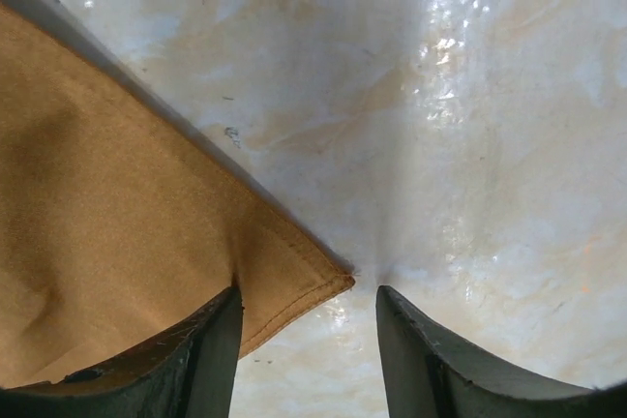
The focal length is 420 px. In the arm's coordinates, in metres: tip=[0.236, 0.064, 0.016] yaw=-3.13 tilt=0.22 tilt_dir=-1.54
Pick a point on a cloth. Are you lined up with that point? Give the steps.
Cloth: at (87, 227)
Where the gripper would land: (308, 290)
Offset right in the picture ≈ -0.070 m
Offset up in the picture ≈ 0.028 m
Picture right, in the arm's axes = (cos(yaw), sin(yaw)) = (cos(-3.13), sin(-3.13)) = (-1.000, -0.012)
Picture up, in the arm's axes = (-sin(yaw), cos(yaw)) = (0.012, -1.000)
Move = offset right × picture right + offset up × picture up = -0.070 × (-1.000, -0.012) + 0.028 × (0.012, -1.000) = (0.070, -0.027) m
Goal = tip + move = (0.236, 0.064) + (0.070, -0.027) = (0.306, 0.037) m
Distance to move = √(0.070² + (-0.027)²) = 0.075 m
Lined up (within 0.02 m)? 0.075 ≥ 0.02, so no
